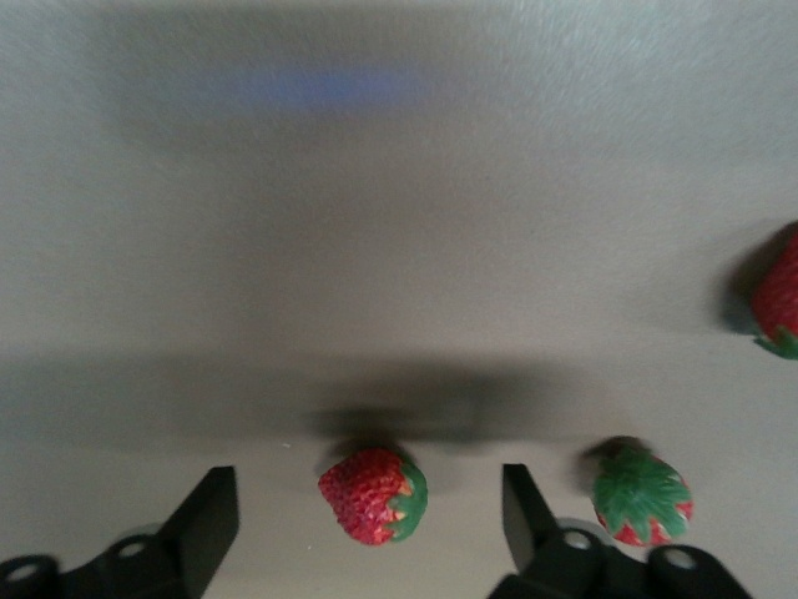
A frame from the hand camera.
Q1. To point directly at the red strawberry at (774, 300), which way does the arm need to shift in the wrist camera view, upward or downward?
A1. Up.

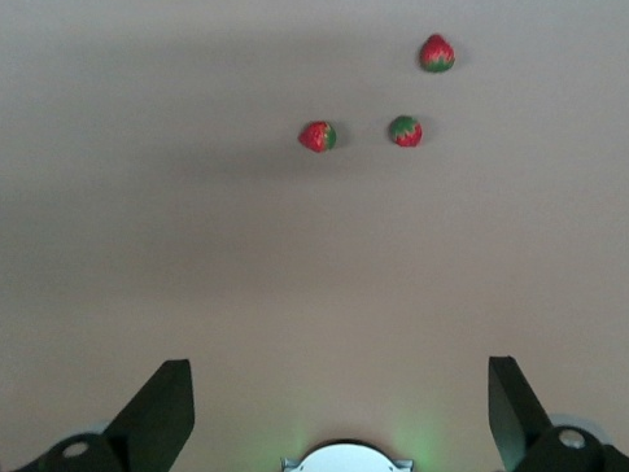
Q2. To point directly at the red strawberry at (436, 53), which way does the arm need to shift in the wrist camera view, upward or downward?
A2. Up.

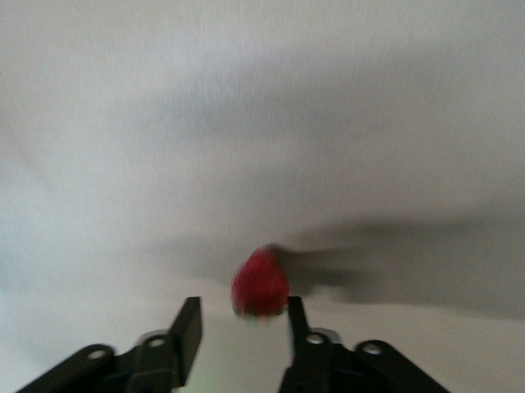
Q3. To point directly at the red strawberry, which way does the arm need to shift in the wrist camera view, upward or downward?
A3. Up.

